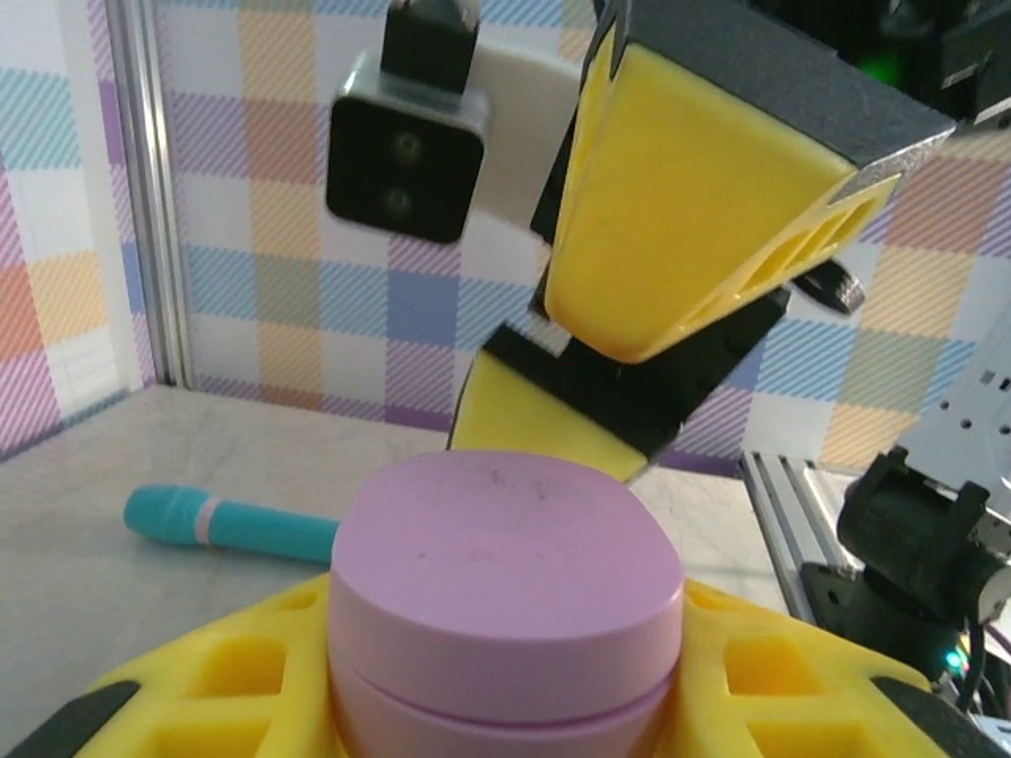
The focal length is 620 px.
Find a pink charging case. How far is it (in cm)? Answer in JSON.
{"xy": [507, 585], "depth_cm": 5.8}
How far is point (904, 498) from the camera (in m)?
0.374
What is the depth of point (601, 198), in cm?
8.0
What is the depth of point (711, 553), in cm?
53.6
